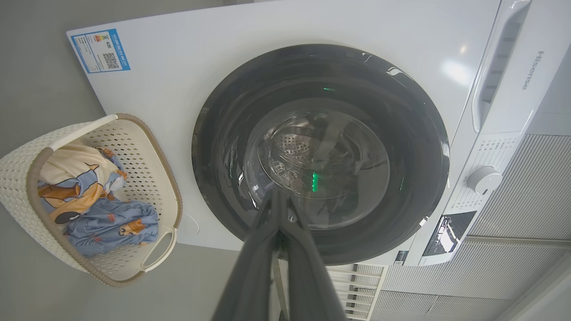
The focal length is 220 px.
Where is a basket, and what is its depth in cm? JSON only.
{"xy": [119, 133], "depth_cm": 38.8}
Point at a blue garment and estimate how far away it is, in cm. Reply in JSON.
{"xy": [117, 223], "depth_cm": 38.8}
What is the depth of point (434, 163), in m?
0.33
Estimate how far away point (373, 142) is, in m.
0.37
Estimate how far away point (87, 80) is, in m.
0.39
